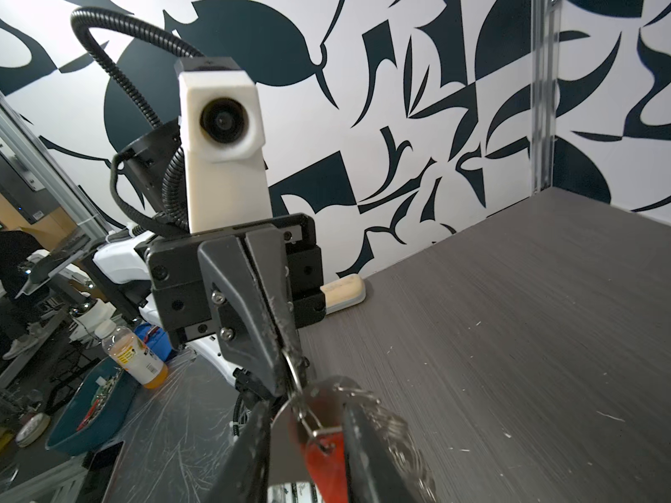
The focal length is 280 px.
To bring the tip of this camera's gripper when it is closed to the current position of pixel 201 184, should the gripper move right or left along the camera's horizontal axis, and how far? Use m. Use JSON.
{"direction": "left", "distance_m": 0.060}

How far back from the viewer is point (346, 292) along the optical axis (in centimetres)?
66.5

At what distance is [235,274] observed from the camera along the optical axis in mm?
127

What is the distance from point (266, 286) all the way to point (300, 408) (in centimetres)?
4.9

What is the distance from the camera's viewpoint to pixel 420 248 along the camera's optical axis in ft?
2.73

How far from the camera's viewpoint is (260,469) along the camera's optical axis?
0.225 feet

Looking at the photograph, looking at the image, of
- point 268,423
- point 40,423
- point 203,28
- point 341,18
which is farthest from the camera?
point 40,423

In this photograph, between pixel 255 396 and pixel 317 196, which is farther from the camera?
pixel 317 196

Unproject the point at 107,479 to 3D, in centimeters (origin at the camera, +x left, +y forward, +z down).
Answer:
(45.3, 51.2, 42.7)

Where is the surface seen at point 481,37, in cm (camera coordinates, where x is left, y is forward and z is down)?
(-30.1, 62.7, -42.0)

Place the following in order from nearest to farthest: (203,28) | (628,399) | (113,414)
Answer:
(628,399) → (203,28) → (113,414)

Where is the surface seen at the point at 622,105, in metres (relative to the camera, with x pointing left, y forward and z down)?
(-0.532, 0.586, -0.254)

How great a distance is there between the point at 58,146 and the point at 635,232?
1113mm

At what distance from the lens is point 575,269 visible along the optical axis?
0.56 metres

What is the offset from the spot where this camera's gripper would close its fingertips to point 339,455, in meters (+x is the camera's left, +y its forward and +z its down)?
(-0.011, 0.003, 0.014)

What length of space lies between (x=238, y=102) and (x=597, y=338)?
0.57 meters

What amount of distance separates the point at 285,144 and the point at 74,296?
1.05 m

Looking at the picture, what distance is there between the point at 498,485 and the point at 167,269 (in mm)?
440

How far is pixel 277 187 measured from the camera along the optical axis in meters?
0.65

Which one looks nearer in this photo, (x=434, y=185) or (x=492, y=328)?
(x=492, y=328)

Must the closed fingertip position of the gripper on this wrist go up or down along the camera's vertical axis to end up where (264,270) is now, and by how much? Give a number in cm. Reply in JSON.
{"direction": "up", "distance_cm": 4.3}

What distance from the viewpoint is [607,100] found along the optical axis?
60.6cm

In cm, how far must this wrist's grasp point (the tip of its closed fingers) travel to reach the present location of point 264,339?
3.0

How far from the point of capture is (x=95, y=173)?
0.54 m

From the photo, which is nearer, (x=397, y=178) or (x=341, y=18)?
(x=341, y=18)

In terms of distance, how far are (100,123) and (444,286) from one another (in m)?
0.76

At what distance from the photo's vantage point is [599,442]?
0.36 metres
